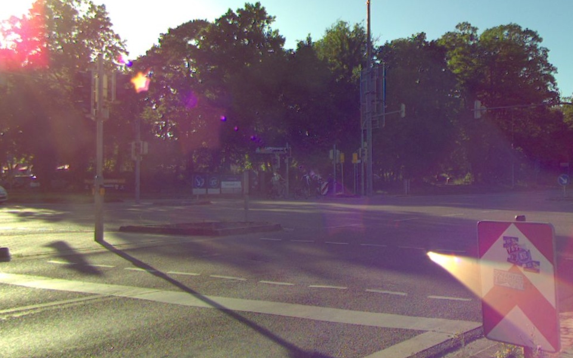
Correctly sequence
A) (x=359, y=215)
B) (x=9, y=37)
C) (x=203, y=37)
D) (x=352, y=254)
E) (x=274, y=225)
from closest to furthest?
(x=352, y=254)
(x=274, y=225)
(x=359, y=215)
(x=9, y=37)
(x=203, y=37)

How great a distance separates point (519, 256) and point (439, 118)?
6033 cm

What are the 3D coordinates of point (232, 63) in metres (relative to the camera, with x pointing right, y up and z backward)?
(-5.61, 11.61, -60.70)

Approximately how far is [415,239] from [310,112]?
42911 millimetres

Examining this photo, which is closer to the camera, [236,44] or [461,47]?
[236,44]

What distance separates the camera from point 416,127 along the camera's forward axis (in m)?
65.5

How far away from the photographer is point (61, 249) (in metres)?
9.58

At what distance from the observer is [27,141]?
47.2 m

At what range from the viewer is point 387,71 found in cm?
5986

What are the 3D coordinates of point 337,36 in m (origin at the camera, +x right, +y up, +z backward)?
(5.78, 15.49, -65.40)

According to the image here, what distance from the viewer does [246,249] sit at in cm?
978

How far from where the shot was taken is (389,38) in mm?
69769

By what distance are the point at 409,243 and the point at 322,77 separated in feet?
151

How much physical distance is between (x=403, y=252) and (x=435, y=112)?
199 ft

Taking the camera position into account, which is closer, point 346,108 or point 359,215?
point 359,215

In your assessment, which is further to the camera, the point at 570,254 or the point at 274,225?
the point at 274,225

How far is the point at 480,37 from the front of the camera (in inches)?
2744

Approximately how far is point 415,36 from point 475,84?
34.3ft

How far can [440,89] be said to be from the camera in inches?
2536

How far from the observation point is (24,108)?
154ft

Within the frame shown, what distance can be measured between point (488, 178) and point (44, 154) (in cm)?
5060

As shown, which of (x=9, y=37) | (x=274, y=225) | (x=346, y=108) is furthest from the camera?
(x=346, y=108)

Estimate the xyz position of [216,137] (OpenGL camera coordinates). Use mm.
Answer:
(-6260, 3602, -52185)
